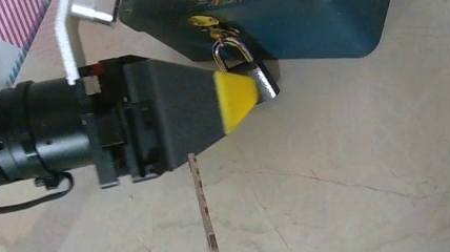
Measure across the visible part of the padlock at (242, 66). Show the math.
Real size ≈ 5.3 cm
Opposite edges: (216, 40), (274, 97)
Apparent size = √((274 − 216)² + (97 − 40)²) = 81 px
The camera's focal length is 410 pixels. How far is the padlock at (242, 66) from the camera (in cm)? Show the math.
Depth = focal length × real size ÷ apparent size = 410 × 5.3 ÷ 81 = 26.8 cm
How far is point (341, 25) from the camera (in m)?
0.22
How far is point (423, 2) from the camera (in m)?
0.23
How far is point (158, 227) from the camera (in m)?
0.32
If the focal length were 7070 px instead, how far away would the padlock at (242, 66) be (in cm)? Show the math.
Depth = focal length × real size ÷ apparent size = 7070 × 5.3 ÷ 81 = 462.6 cm
